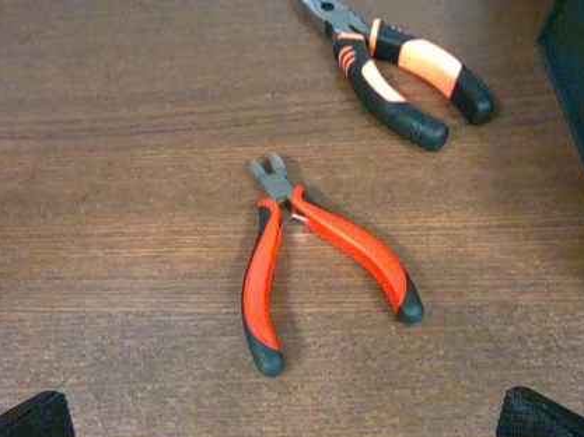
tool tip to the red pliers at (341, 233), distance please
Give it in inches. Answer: 4.7
